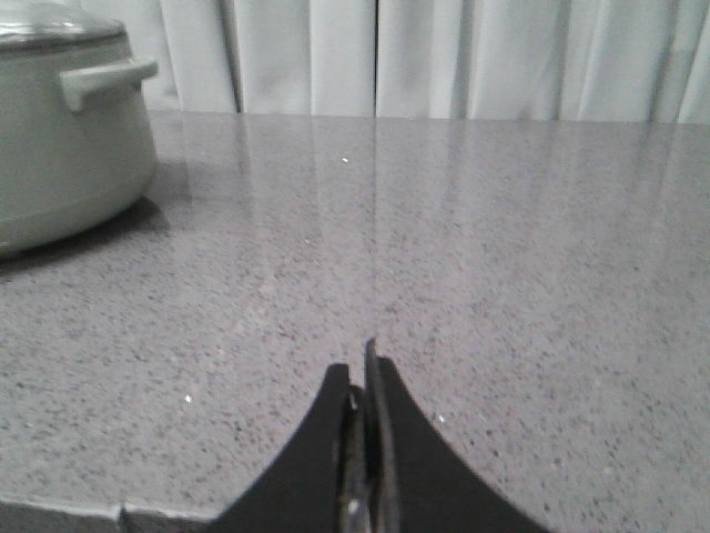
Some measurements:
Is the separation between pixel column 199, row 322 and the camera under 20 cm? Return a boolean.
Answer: false
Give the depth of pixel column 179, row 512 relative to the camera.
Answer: 19.9 cm
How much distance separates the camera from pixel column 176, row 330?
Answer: 30.2 cm
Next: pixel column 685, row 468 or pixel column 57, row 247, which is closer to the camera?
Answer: pixel column 685, row 468
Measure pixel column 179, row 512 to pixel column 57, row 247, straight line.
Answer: 26.9 cm
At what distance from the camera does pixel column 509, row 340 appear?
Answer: 29.0 cm
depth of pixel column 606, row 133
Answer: 66.1 cm
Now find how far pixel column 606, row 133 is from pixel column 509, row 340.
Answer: 47.2 cm
